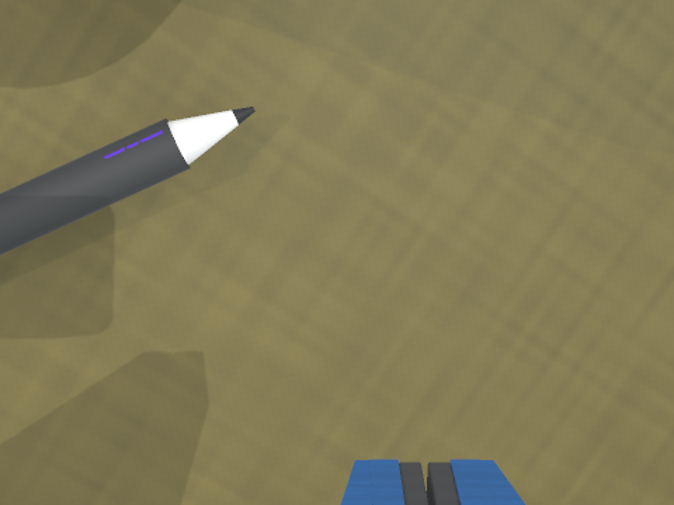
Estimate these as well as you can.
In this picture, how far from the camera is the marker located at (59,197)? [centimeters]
19.8 cm.
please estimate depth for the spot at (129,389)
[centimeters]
22.2 cm.
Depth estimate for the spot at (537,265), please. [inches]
9.1 in.
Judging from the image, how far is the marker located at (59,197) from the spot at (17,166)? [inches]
0.8 in.
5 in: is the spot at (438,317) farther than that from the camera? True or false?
True.
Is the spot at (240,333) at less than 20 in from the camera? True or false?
True.
